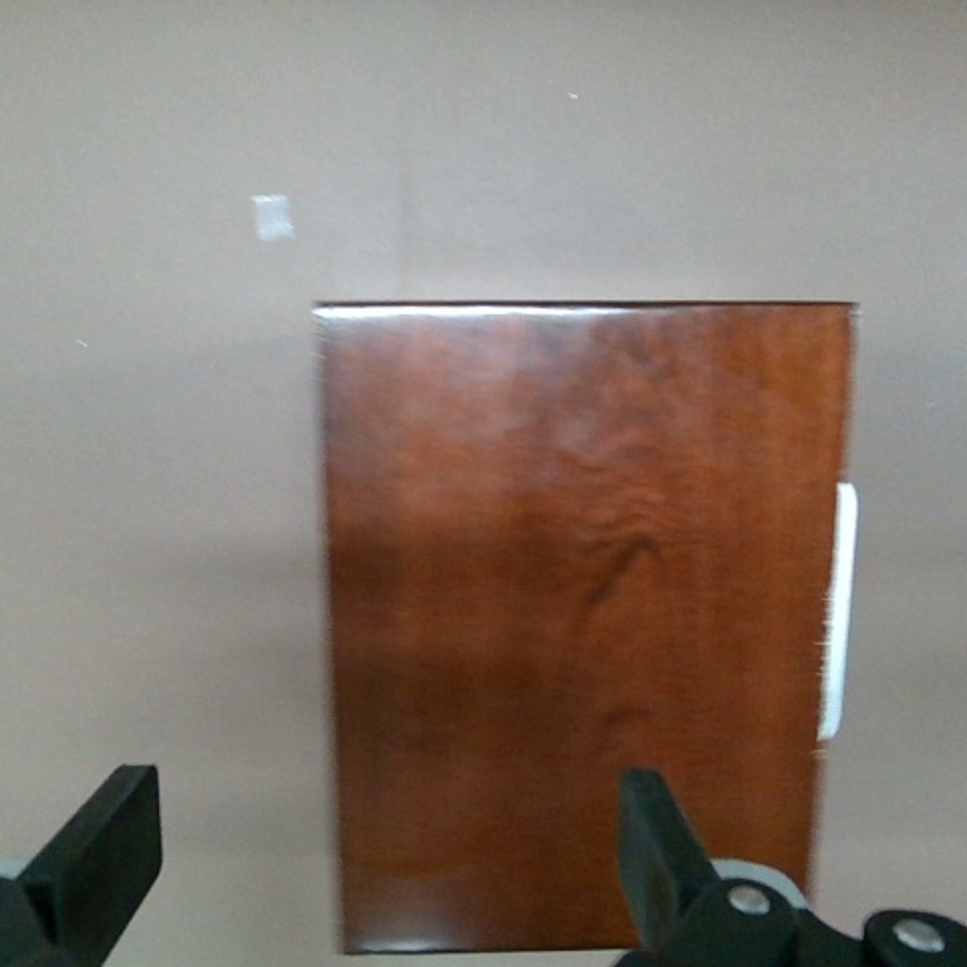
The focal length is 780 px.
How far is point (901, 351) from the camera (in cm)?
57.7
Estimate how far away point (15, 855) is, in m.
0.630
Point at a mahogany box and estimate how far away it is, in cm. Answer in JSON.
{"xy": [587, 627], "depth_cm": 39.0}
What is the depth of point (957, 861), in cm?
64.7
